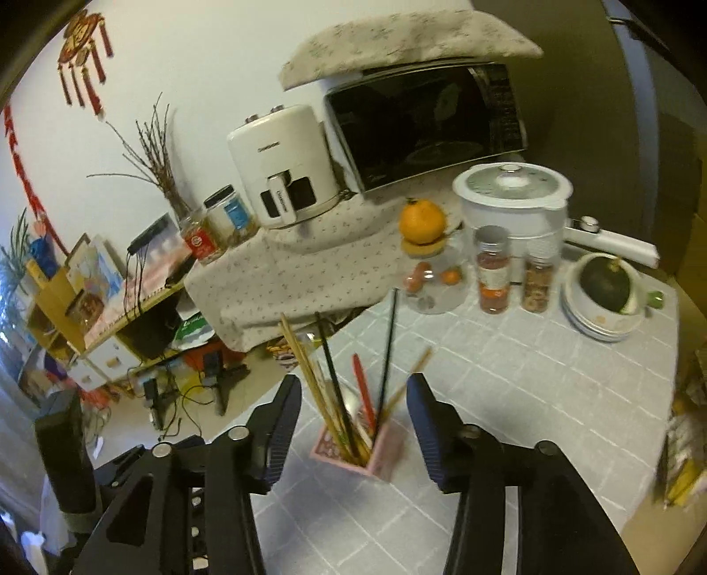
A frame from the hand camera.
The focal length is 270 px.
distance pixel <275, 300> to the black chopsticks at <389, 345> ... 40.3 cm
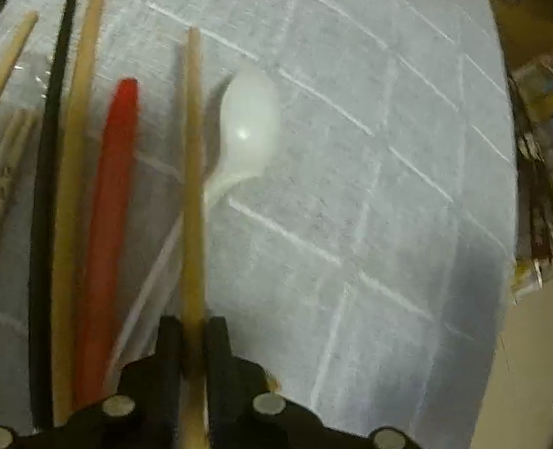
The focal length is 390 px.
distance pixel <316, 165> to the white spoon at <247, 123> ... 4.6 cm
